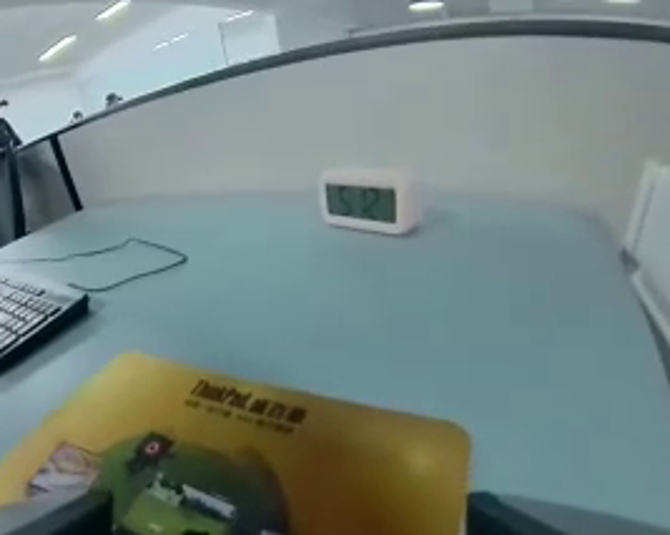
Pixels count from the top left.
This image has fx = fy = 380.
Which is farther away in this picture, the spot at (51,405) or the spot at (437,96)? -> spot at (437,96)
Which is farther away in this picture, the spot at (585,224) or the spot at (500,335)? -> spot at (585,224)
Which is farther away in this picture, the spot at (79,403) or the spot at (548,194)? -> spot at (548,194)
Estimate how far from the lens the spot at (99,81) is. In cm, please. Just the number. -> 537.1
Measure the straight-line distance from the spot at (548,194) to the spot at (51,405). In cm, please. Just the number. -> 68.3
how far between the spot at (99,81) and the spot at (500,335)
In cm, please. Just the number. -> 728.0
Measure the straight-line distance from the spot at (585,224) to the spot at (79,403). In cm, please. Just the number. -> 60.3
